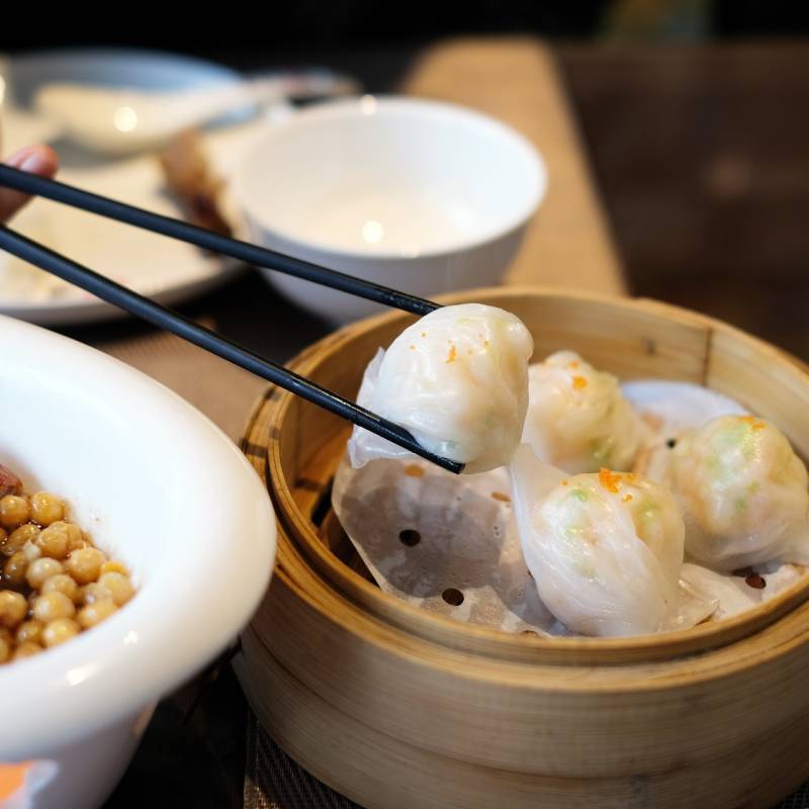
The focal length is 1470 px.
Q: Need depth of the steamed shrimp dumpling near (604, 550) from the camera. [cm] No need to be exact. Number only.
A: 35
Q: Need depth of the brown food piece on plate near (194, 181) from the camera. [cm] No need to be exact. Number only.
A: 52
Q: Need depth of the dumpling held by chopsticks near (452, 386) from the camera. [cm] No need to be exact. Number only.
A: 34
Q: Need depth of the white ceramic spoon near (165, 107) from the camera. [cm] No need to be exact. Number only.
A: 60
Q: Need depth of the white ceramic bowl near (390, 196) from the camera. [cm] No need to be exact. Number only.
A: 54
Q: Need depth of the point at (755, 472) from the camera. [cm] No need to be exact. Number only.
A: 37
